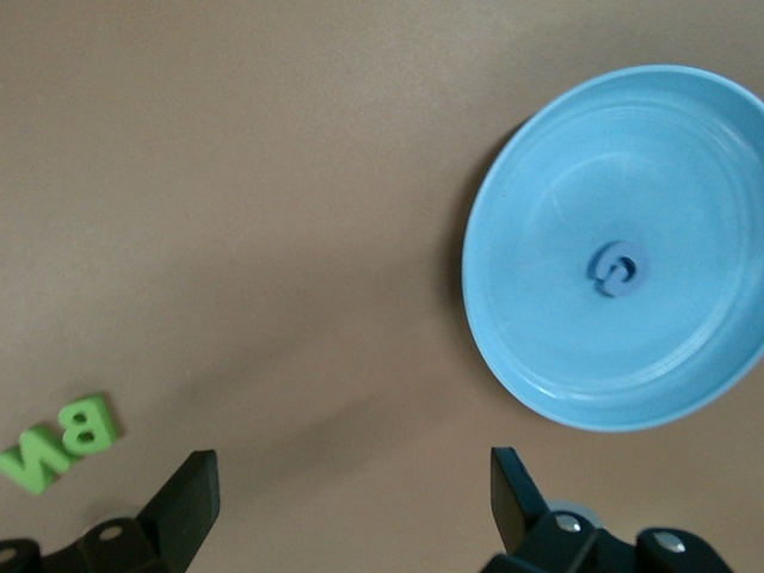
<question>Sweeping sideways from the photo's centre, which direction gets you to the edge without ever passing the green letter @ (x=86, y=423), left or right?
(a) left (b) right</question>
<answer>(b)</answer>
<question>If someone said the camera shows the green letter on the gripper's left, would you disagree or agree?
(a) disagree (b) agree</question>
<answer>(b)</answer>
